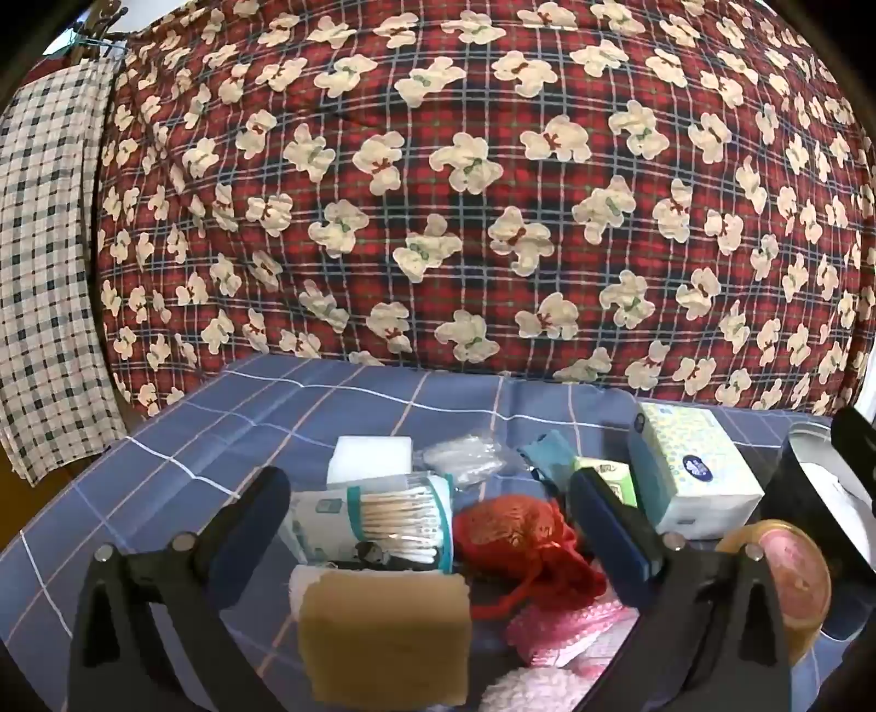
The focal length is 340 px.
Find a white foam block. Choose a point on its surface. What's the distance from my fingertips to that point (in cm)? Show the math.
Where the fingertips would meet: at (427, 461), depth ≈ 13.1 cm
White foam block: at (373, 455), depth ≈ 23.0 cm
Forward = object depth - fingertip depth = 23.0 - 13.1 = 9.9 cm
Right of the fingertips ≈ -3.9 cm
Down from the fingertips ≈ 2.2 cm
Distance = √(forward² + right² + down²) = √(9.9² + (-3.9)² + 2.2²) = 10.9 cm
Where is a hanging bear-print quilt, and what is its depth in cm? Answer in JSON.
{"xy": [466, 192], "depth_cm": 31.6}
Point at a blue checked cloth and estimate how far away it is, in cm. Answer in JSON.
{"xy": [165, 417], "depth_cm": 29.9}
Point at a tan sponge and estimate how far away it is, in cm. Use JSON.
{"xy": [384, 636], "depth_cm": 8.9}
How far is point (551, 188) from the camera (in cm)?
29.7
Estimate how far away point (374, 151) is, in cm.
31.3
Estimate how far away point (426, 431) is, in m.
0.32
